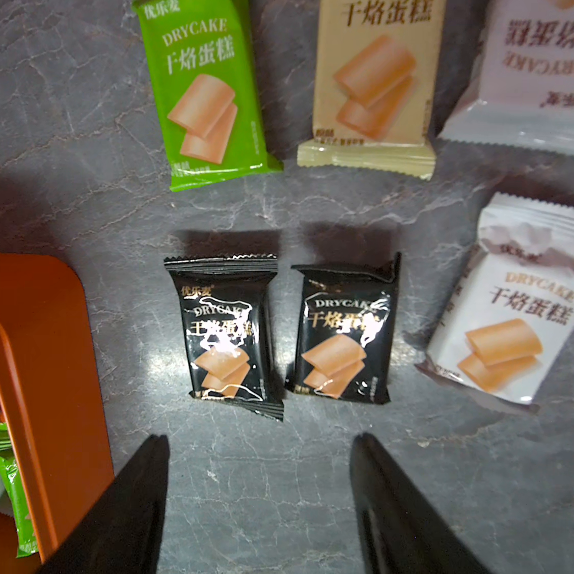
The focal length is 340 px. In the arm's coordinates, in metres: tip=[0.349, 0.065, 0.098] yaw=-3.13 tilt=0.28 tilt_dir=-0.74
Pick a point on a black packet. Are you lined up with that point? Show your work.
Black packet: at (348, 313)
Going straight down, the gripper lands at: (292, 317)
Gap right in the picture ≈ 0.026 m
Gap up in the picture ≈ 0.012 m
Picture right, in the arm's axes = (cos(yaw), sin(yaw)) = (cos(-3.13), sin(-3.13)) = (-1.000, -0.012)
Picture up, in the arm's axes = (-sin(yaw), cos(yaw)) = (0.012, -1.000)
Move = gap right * picture right + gap up * picture up = 0.026 * (-1.000, -0.012) + 0.012 * (0.012, -1.000) = (-0.026, -0.012) m
Goal = tip + move = (0.349, 0.065) + (-0.026, -0.012) = (0.323, 0.053) m
Distance to move = sqrt((-0.026)^2 + (-0.012)^2) = 0.029 m
Lined up (within 0.02 m)? 0.029 >= 0.02, so no
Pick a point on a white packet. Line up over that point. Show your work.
White packet: at (548, 252)
Going straight down, the gripper lands at: (292, 317)
Gap right in the picture ≈ 0.103 m
Gap up in the picture ≈ 0.041 m
Picture right, in the arm's axes = (cos(yaw), sin(yaw)) = (cos(-3.13), sin(-3.13)) = (-1.000, -0.012)
Picture up, in the arm's axes = (-sin(yaw), cos(yaw)) = (0.012, -1.000)
Move = gap right * picture right + gap up * picture up = 0.103 * (-1.000, -0.012) + 0.041 * (0.012, -1.000) = (-0.103, -0.042) m
Goal = tip + move = (0.349, 0.065) + (-0.103, -0.042) = (0.246, 0.023) m
Distance to move = sqrt((-0.103)^2 + (-0.042)^2) = 0.111 m
Lined up before moving (within 0.02 m)? 0.111 >= 0.02, so no
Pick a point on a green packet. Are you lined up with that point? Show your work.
Green packet: at (195, 23)
Going straight down, the gripper lands at: (292, 317)
Gap right in the picture ≈ -0.041 m
Gap up in the picture ≈ 0.121 m
Picture right, in the arm's axes = (cos(yaw), sin(yaw)) = (cos(-3.13), sin(-3.13)) = (-1.000, -0.012)
Picture up, in the arm's axes = (-sin(yaw), cos(yaw)) = (0.012, -1.000)
Move = gap right * picture right + gap up * picture up = -0.041 * (-1.000, -0.012) + 0.121 * (0.012, -1.000) = (0.042, -0.121) m
Goal = tip + move = (0.349, 0.065) + (0.042, -0.121) = (0.391, -0.056) m
Distance to move = sqrt(0.042^2 + (-0.121)^2) = 0.128 m
Lined up (within 0.02 m)? 0.128 >= 0.02, so no
